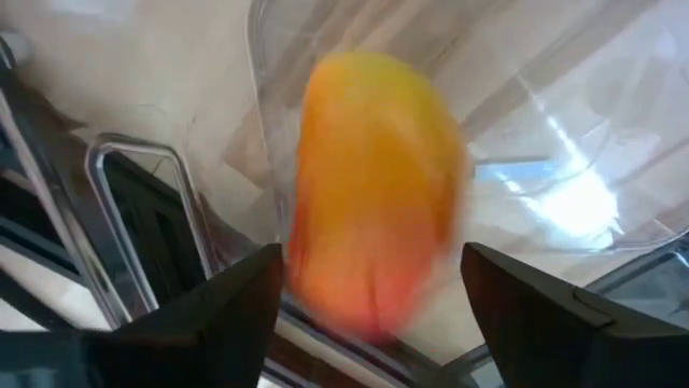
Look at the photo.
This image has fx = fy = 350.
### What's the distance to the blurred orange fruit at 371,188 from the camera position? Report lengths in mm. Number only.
109

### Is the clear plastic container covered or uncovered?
The clear plastic container appears to be uncovered.

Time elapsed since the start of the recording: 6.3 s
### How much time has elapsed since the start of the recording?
The elapsed time is 6.3 seconds.

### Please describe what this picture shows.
The picture shows a blurred yellow, orange and red object resembling a mango near two dark gripper fingers, with a clear plastic container and a wood-patterned surface behind it.

